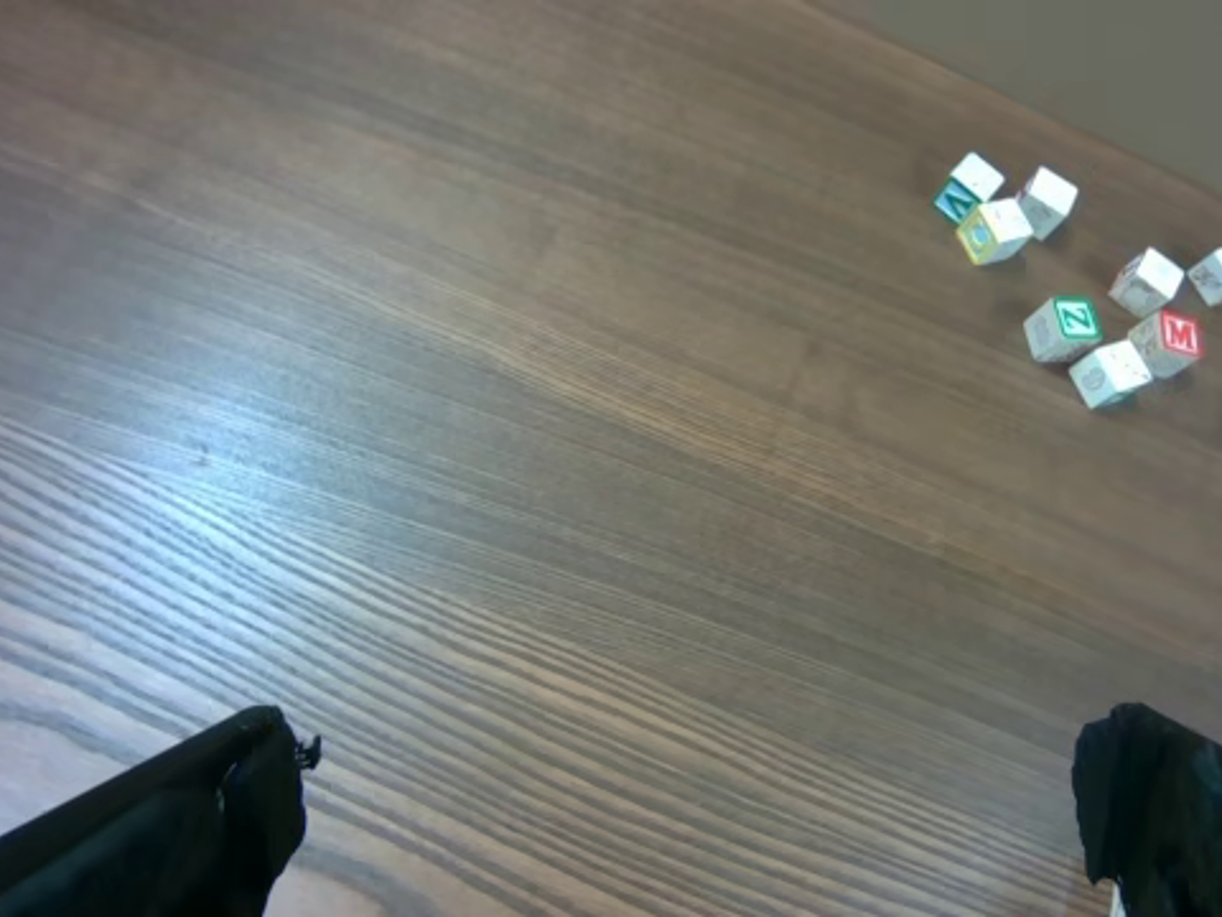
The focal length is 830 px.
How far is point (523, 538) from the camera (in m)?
0.413
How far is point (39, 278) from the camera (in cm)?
40.4
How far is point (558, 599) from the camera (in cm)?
40.6
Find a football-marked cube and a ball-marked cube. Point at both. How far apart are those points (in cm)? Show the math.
Football-marked cube: pixel (1060, 329), depth ≈ 51.3 cm
Ball-marked cube: pixel (1144, 291), depth ≈ 55.3 cm
Offset in the image plane ≈ 8.1 cm
Depth offset = 55.3 - 51.3 = 4.0 cm
Straight-line distance = √(offset in the image plane² + depth offset²) = √(8.1² + 4.0²) = 9.0 cm
